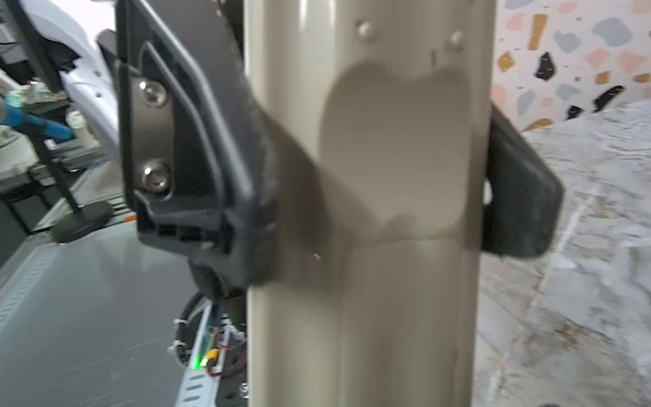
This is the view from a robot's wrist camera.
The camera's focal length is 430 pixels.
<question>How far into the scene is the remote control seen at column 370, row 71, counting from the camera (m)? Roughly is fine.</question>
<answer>Approx. 0.07m.</answer>
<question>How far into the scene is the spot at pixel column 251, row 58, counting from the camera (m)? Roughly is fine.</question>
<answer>Approx. 0.08m.</answer>
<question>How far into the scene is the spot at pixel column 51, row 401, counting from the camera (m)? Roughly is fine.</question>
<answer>Approx. 0.49m.</answer>
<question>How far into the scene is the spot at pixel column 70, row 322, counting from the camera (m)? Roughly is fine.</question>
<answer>Approx. 0.59m.</answer>
